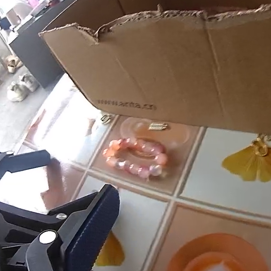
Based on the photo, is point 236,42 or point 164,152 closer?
point 236,42

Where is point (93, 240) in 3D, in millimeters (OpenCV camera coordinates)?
(-20, 43, 93)

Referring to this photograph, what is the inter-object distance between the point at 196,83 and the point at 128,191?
107 mm

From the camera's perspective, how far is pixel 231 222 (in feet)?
0.48

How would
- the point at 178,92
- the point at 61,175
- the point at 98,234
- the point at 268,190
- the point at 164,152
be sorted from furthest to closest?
the point at 61,175, the point at 164,152, the point at 178,92, the point at 268,190, the point at 98,234

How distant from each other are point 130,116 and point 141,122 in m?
0.02

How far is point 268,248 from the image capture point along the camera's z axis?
124mm

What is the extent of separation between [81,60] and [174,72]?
8.7 centimetres

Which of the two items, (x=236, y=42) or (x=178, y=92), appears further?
(x=178, y=92)

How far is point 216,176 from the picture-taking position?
17.0 cm

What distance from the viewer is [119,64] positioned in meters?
0.17

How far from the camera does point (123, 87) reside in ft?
0.66

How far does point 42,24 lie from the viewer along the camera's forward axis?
47.04 inches

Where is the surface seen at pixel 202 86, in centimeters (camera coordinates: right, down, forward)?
(4.4, -3.3, 15.2)

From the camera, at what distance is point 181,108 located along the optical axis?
186 millimetres

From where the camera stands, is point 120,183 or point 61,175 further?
point 61,175

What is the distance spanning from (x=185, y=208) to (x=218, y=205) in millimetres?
25

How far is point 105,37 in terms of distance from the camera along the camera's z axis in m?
0.15

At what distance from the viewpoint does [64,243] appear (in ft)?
0.27

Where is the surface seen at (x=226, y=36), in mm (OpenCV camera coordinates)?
(45, -52, 109)

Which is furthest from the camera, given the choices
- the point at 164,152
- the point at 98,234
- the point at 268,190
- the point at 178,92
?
the point at 164,152

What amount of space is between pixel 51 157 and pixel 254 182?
0.729 feet

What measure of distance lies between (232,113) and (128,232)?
0.403ft
